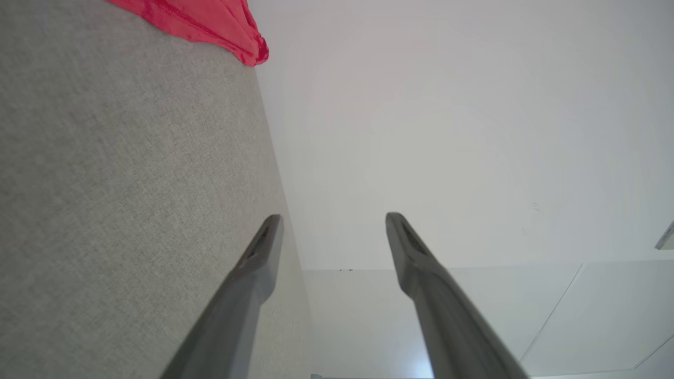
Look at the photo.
the surface at (450,186) depth value (centimeters) = 64.7
the surface at (190,220) depth value (centimeters) = 19.8
the surface at (262,167) depth value (centimeters) = 35.1
the pale wall at pixel (447,131) depth value (centimeters) = 57.5
